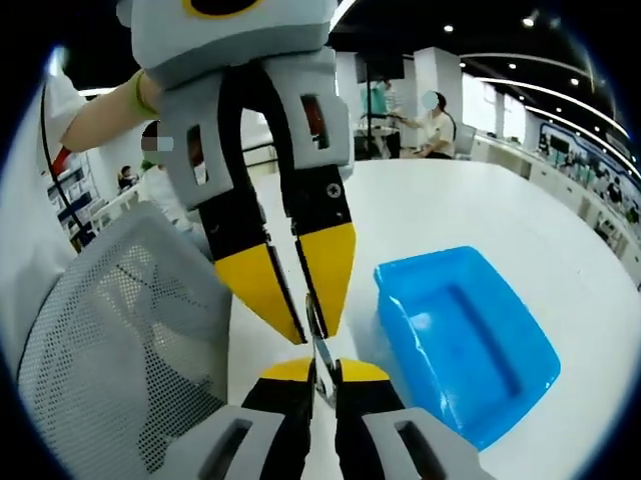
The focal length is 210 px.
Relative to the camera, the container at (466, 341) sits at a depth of 0.158 metres.
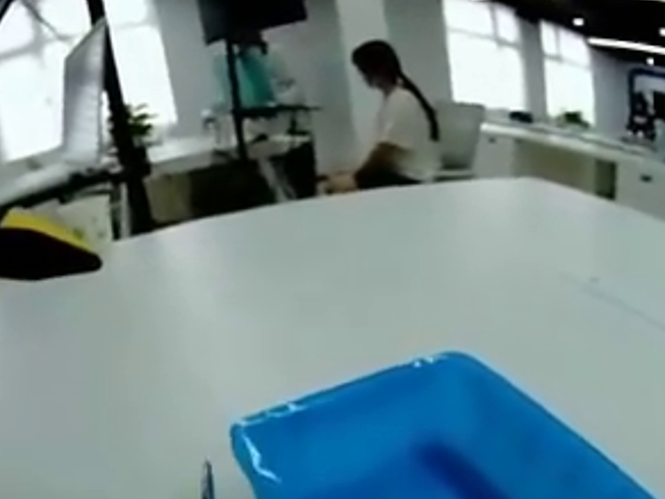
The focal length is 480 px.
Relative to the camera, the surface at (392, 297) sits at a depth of 0.424 metres.
